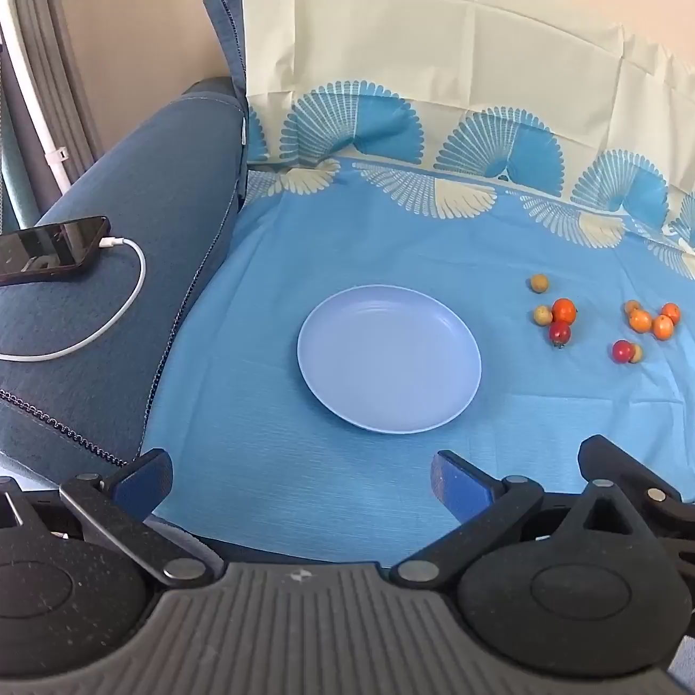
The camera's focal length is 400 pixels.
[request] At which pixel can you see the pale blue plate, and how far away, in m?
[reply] x=443, y=395, 0.390 metres
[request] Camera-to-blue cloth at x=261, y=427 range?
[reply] 0.377 metres
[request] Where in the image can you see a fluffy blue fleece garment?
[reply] not in view
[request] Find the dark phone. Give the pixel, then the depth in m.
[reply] x=37, y=251, 0.306 metres
